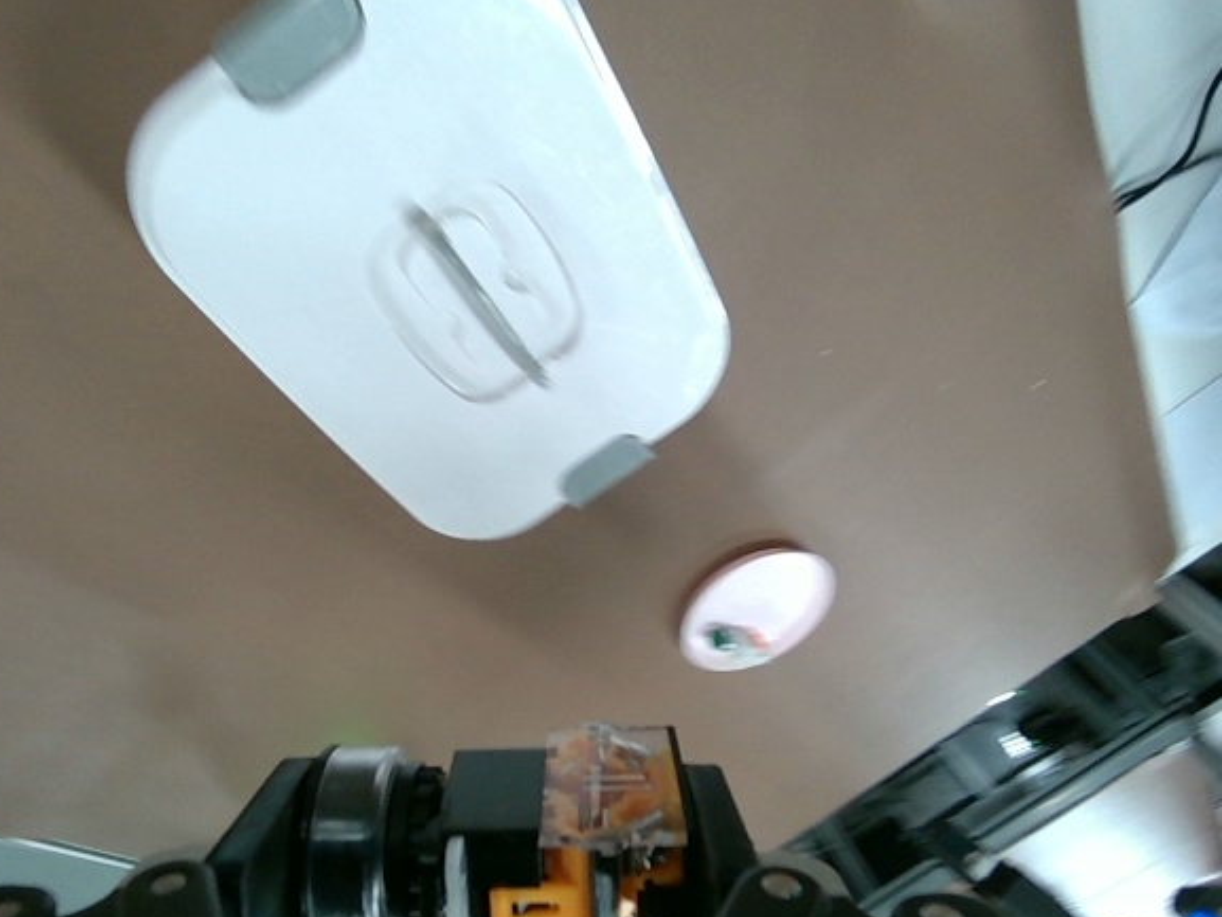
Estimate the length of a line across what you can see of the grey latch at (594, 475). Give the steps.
True size ≈ 6.4 cm
Edge pixels: (564, 497), (643, 442)
Size in the image = √((643 − 564)² + (497 − 442)²) = 96 px
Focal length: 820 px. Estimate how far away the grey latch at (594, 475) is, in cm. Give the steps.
Depth = focal length × true size / size in the image = 820 × 6.4 / 96 = 54.7 cm
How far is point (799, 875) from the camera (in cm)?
11.2
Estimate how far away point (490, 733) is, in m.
0.95
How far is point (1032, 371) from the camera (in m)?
0.86
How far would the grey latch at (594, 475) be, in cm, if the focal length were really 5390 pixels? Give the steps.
Depth = focal length × true size / size in the image = 5390 × 6.4 / 96 = 359.3 cm
